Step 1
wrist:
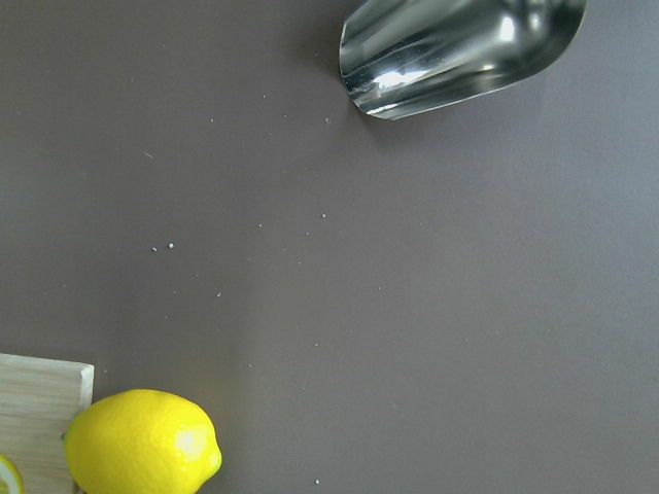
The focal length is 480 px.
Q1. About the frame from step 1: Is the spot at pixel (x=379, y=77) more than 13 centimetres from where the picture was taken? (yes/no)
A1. Yes

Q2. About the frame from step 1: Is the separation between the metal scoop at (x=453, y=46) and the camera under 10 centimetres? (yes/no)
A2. No

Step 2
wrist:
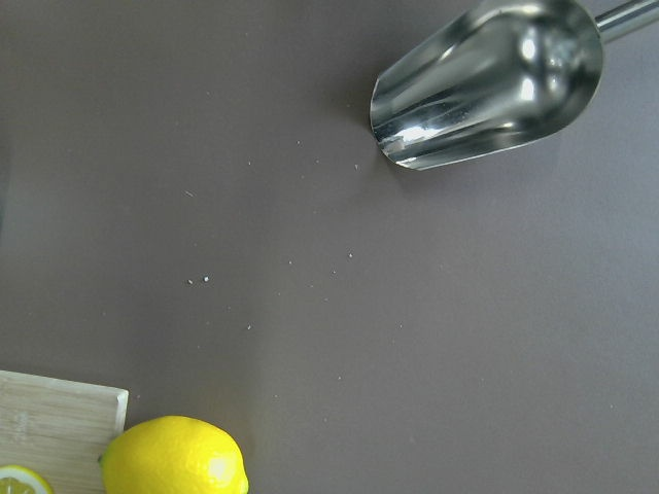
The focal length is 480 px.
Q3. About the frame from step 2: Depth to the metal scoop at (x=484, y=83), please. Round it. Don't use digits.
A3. Thirty-two centimetres

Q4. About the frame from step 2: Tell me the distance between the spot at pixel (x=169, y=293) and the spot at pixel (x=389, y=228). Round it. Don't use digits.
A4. Sixteen centimetres

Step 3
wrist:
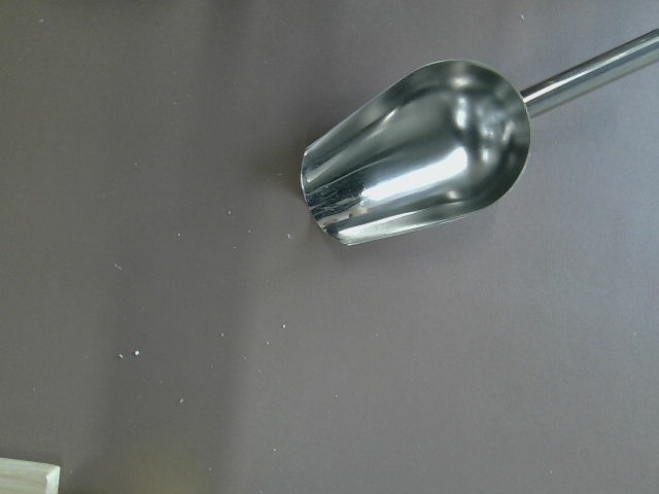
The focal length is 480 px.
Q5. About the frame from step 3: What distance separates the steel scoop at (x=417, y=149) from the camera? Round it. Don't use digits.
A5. Thirty-two centimetres

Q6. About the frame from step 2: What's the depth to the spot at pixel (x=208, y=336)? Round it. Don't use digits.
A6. Thirty-four centimetres

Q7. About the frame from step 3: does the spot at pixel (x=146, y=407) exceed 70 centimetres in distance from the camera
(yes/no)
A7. No

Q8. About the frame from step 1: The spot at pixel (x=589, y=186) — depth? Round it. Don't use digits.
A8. Thirty-three centimetres

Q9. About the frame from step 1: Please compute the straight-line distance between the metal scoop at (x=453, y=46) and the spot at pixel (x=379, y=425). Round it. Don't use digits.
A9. Twenty-six centimetres

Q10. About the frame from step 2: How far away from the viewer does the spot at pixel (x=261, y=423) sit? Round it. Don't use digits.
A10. Thirty-four centimetres

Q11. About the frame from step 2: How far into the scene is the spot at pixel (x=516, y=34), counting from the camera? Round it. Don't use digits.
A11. Thirty-two centimetres

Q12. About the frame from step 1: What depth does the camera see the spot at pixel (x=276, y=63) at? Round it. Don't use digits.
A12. Thirty-two centimetres

